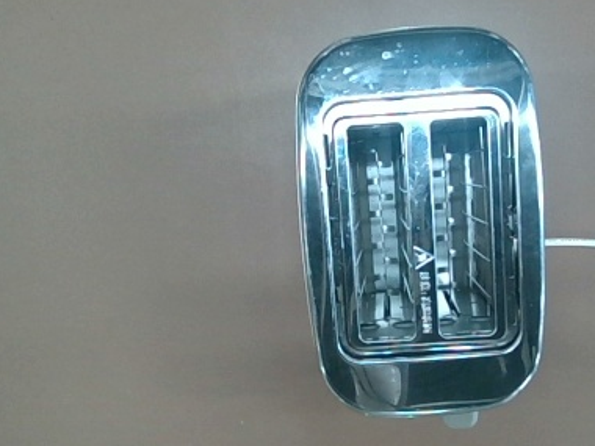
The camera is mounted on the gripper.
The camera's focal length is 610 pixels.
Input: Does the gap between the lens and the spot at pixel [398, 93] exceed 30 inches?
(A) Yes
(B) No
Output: (B)
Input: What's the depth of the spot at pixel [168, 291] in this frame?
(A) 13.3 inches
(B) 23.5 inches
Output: (B)
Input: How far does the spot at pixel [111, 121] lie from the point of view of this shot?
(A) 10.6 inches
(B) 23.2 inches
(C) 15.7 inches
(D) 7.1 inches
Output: (B)
